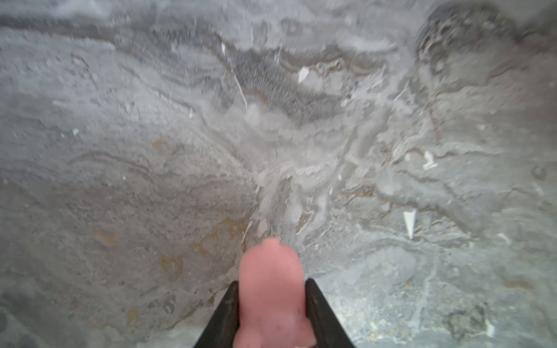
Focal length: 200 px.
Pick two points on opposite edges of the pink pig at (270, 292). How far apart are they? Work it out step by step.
Actual size ≈ 2.8 cm
Opposite edges: (239, 292), (304, 292)
Size in pixels = 304 - 239 = 65 px
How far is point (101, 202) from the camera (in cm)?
12.0
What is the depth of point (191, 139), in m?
0.132
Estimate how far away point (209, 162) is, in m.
0.131
